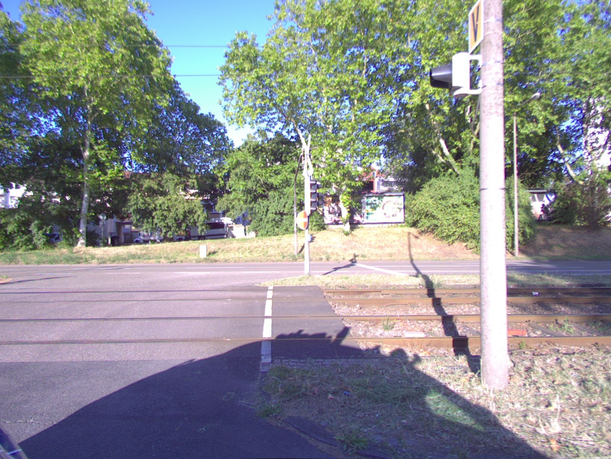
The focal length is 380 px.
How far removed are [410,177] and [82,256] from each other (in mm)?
36222

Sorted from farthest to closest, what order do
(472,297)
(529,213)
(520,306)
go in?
(529,213), (472,297), (520,306)

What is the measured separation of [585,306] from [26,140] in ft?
160

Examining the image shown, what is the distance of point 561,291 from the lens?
34.9 ft

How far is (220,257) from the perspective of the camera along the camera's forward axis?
26.0 m

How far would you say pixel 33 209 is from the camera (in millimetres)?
29985

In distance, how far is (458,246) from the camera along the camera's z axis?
29205 mm

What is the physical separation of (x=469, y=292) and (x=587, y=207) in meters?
26.8

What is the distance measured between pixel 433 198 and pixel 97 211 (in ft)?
91.9

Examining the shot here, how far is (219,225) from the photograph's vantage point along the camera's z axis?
4391cm

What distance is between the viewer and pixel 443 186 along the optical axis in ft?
94.5

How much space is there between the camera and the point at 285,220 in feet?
115

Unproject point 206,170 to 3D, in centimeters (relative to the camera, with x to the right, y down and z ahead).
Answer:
(-1080, -617, 4073)

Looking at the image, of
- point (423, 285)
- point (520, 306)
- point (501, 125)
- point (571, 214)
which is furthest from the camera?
point (571, 214)

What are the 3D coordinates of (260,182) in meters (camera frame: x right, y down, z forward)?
(-4.14, -4.11, 34.38)

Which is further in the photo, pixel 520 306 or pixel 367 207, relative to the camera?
pixel 367 207

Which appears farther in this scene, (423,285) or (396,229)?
(396,229)

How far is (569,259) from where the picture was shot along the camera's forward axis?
25.4 m

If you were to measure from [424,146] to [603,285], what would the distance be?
3077cm

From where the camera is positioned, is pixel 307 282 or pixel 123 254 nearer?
pixel 307 282

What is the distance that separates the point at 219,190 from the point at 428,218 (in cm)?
2798

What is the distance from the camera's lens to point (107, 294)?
9.47 metres

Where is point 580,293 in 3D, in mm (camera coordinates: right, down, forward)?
(7289, 1639, 10529)
